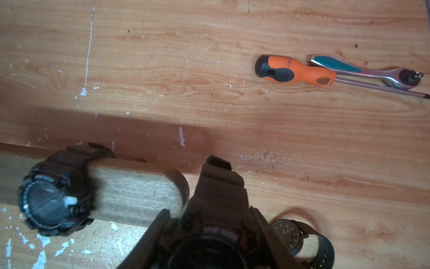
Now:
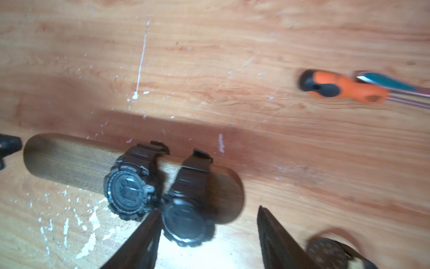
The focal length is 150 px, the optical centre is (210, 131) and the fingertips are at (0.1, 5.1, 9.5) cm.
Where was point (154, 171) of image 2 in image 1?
[82, 178]
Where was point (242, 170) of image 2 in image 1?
[204, 162]
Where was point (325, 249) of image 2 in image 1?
[284, 230]
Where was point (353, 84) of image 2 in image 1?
[304, 67]
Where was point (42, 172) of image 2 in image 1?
out of view
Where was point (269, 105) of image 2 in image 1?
[228, 93]
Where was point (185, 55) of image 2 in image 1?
[139, 44]
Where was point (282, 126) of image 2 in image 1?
[242, 114]
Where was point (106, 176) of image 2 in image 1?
[19, 188]
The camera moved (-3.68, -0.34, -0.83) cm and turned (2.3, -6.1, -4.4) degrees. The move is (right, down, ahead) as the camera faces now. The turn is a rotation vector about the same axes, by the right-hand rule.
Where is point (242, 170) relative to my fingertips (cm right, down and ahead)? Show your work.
Match in image 1: (204, 162)
Lens distortion: small
With the camera's turn undone = (204, 162) rotated by (-2.3, 6.1, 4.4) degrees = (217, 168)
Disparity in x = 217 - 242 = -25 px
Pixels from centre = 217 - 210 = 7 px
Depth = (focal length * move right - pixels from centre * move ahead) / disparity = (150 * (-3.68) - 7 * (-0.83)) / (-25) = (-552 - (-5.81)) / (-25) = -546.19 / (-25) = 21.8 cm
Right of the camera ≈ 4.7 cm
Down from the camera ≈ 5.2 cm
Offset = (right, down, depth) - fingertips = (4.7, 5.2, 21.8) - (0.1, 5.1, 9.5) = (4.6, 0.1, 12.3) cm
Between the fingers? no
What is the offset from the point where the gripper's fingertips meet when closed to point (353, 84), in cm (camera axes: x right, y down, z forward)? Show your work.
Match in image 1: (304, 67)
Lens distortion: small
With the camera's turn undone = (304, 67) rotated by (-2.3, 6.1, 4.4) degrees = (331, 78)
Disparity in x = 331 - 353 = -22 px
Pixels from centre = 331 - 210 = 121 px
Depth = (focal length * move right - pixels from centre * move ahead) / disparity = (150 * (-3.68) - 121 * (-0.83)) / (-22) = (-552 - (-100.43)) / (-22) = -451.57 / (-22) = 20.5 cm
Right of the camera ≈ 19.6 cm
Down from the camera ≈ -6.0 cm
Offset = (right, down, depth) - fingertips = (19.6, -6.0, 20.5) - (0.1, 5.1, 9.5) = (19.5, -11.1, 11.0) cm
Between the fingers? no
